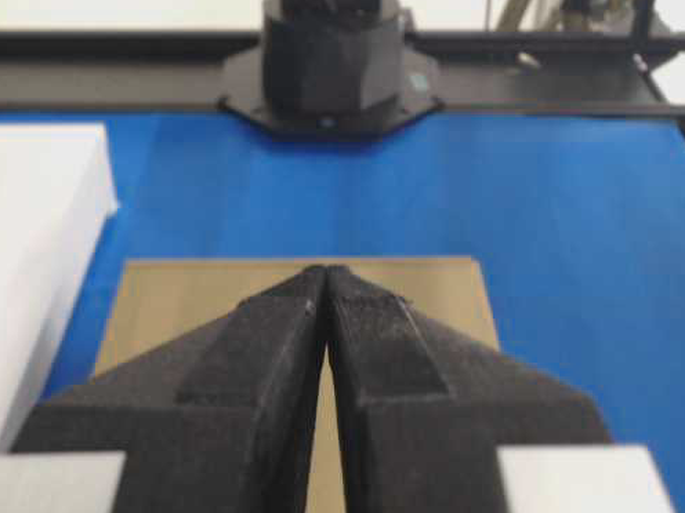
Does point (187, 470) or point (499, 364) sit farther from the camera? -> Ranking point (187, 470) and point (499, 364) by depth, the farther comes out as point (499, 364).
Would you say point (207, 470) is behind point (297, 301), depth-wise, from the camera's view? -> No
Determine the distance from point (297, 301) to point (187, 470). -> The actual distance between point (297, 301) and point (187, 470) is close to 5.4 centimeters.
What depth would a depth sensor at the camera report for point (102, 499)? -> Seen from the camera, point (102, 499) lies at a depth of 7.6 centimeters.
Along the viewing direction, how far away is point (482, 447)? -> The distance from the camera to point (482, 447) is 8.6 centimeters.
